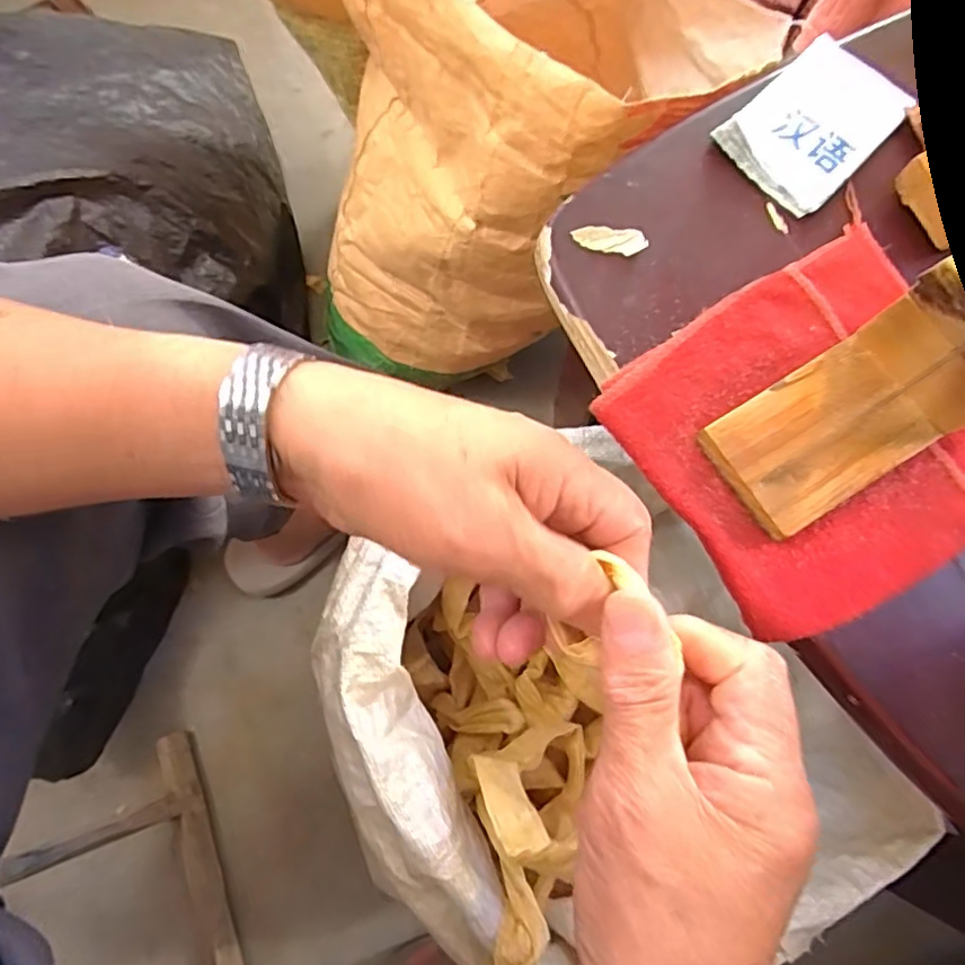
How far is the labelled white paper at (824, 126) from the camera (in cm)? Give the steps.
Endpoints: (871, 67), (756, 186)
Actual size ≈ 8.8 cm
Size in the image = √((871 - 756)² + (186 - 67)²) = 165 px
Focal length ≈ 670 px
Distance from the camera = focal length × actual size / size in the image = 670 × 8.8 / 165 = 35.7 cm
